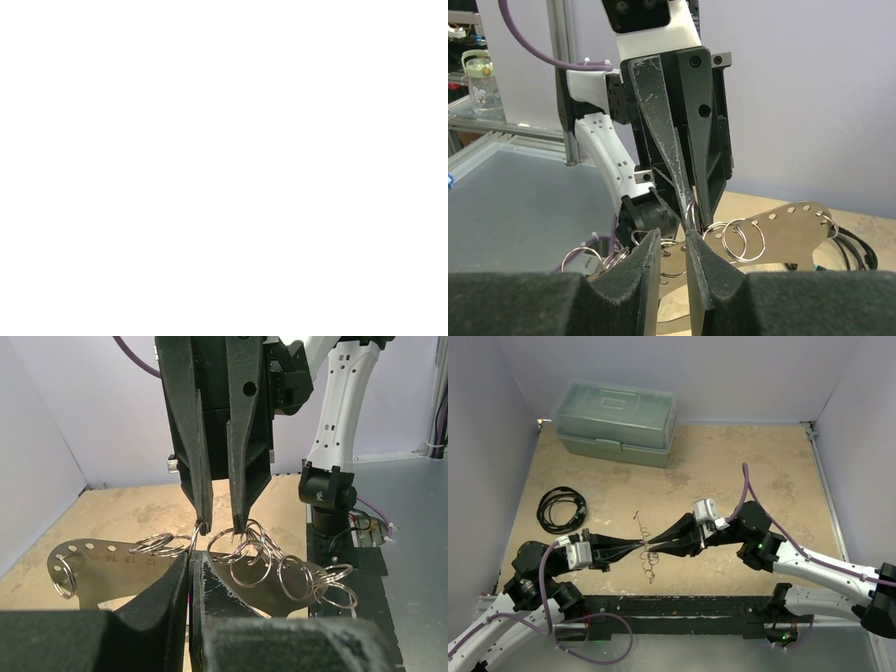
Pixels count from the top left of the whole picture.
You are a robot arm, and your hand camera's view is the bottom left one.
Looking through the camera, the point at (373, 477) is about 0.717 m away.
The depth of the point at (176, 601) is 0.086 m.
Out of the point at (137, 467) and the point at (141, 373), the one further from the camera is the point at (137, 467).
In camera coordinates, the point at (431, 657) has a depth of 0.382 m.
